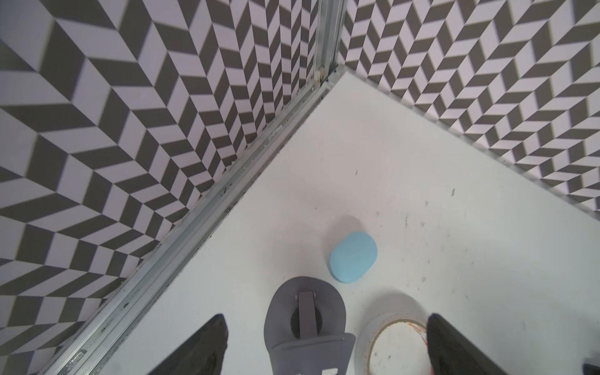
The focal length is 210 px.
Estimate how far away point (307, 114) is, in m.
0.348
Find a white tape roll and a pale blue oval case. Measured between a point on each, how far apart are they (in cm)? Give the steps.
White tape roll: at (396, 344), depth ≈ 22.6 cm
Pale blue oval case: at (353, 256), depth ≈ 23.1 cm
Offset across the image ≈ 9.8 cm
Depth offset = 23.1 − 22.6 = 0.5 cm
Total distance = √(offset across the image² + depth offset²) = √(9.8² + 0.5²) = 9.8 cm
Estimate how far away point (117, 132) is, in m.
0.166
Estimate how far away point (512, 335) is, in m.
0.250
